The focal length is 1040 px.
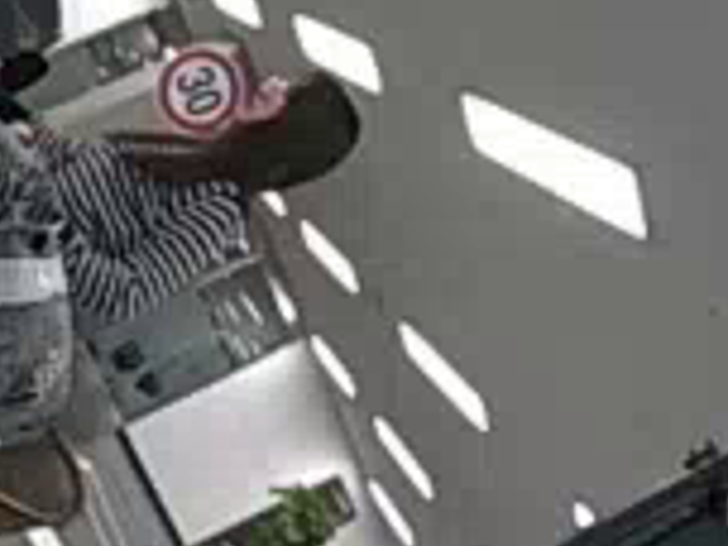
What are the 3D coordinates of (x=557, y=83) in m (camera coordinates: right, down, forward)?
(0.707, -0.698, 3.924)

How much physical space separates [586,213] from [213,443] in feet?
13.914

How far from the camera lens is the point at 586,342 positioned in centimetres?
468.9

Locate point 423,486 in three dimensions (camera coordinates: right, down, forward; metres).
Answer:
(0.412, 1.527, 7.465)

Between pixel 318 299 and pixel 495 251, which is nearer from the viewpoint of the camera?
pixel 495 251

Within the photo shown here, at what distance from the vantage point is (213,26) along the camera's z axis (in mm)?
7419

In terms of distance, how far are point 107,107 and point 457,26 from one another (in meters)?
3.592

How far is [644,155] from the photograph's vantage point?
3546 mm

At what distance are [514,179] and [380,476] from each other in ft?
11.836

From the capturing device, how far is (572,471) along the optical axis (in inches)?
220.33

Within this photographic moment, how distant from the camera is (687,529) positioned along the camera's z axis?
1.981 metres

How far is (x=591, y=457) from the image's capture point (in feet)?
17.045

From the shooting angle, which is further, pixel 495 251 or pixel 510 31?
pixel 495 251

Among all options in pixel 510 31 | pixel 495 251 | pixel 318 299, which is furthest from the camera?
pixel 318 299

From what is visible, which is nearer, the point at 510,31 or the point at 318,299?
the point at 510,31

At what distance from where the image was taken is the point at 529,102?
4.194 metres

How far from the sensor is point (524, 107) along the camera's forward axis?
4.272 m

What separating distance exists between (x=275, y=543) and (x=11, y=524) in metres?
5.526

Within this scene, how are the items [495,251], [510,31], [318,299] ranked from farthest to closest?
[318,299], [495,251], [510,31]

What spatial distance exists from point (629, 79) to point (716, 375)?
1.085m

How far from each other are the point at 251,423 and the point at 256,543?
891 millimetres

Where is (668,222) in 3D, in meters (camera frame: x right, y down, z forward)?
(1.018, -0.168, 3.605)

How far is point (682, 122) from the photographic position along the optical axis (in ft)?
10.698
